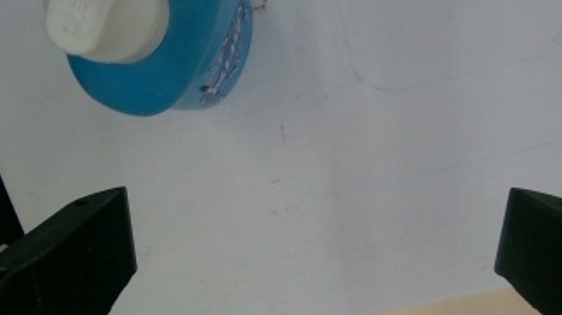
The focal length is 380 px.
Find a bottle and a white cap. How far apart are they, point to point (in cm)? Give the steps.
Bottle: at (150, 28), depth ≈ 10.9 cm
White cap: at (107, 12), depth ≈ 9.8 cm
Gap in the image plane ≈ 0.8 cm
Depth gap = 10.9 - 9.8 = 1.1 cm
Distance = √(gap in the image plane² + depth gap²) = √(0.8² + 1.1²) = 1.4 cm
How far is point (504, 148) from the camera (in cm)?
30.9
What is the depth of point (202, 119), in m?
0.300
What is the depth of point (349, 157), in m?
0.308
